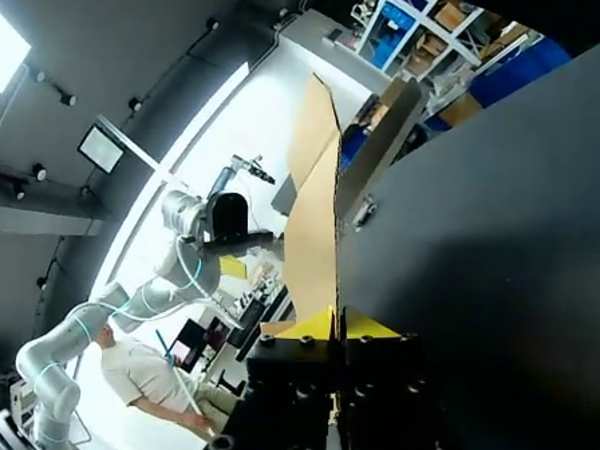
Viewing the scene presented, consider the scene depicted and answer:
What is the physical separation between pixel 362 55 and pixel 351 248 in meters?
3.429

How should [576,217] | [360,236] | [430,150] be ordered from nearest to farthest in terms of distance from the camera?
[576,217]
[430,150]
[360,236]

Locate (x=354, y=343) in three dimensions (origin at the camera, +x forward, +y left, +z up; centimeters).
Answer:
(8.3, -1.6, -3.8)

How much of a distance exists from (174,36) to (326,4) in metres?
2.163

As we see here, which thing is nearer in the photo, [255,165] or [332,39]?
[255,165]

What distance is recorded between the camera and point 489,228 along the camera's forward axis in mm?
232

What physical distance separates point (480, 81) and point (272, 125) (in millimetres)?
2504

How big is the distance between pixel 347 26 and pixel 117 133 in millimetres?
3385

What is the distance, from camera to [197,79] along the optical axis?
3.244m

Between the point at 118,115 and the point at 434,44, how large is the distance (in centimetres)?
374.5

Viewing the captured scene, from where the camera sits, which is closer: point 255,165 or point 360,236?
point 360,236

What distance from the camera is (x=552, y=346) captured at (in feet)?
0.341

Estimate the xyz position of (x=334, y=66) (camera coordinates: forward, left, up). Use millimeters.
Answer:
(3252, -391, 2067)

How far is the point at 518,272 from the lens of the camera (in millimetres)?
166

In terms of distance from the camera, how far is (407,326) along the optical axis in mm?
269

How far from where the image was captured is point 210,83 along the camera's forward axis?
10.734ft

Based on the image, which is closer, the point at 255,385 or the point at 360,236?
the point at 255,385

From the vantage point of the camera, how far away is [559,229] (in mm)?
143

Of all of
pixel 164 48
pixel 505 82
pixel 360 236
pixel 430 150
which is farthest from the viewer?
pixel 164 48

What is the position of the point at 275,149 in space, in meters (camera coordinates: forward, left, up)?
(3.467, 0.326, 0.946)

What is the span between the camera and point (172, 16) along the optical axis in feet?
7.553

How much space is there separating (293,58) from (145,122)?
2222mm

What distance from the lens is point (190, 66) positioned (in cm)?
321.3
